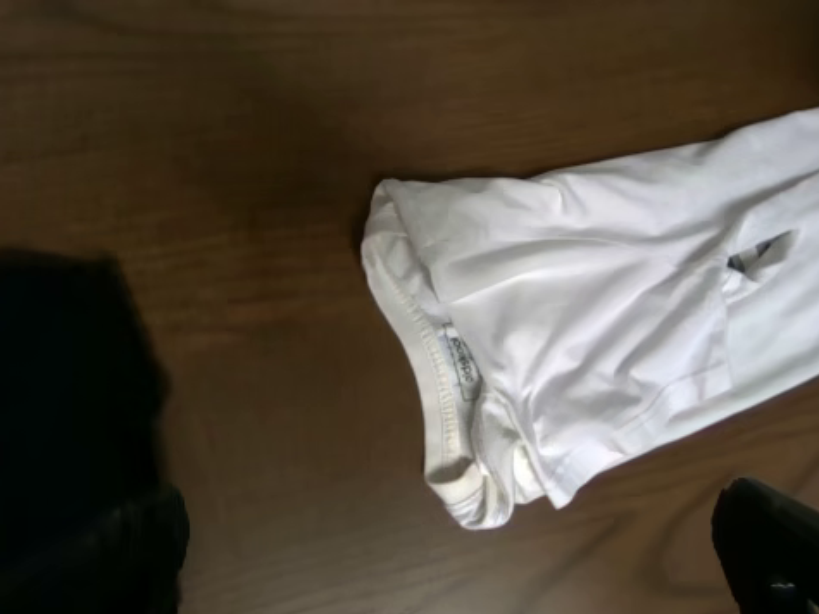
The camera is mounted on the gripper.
Input: Operator question: is the white garment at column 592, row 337 on the right of the gripper?
A. No B. Yes
Output: B
Input: how far is the white garment in front of gripper along the direction its pointing
A. 0.26 metres B. 0.15 metres
Output: A
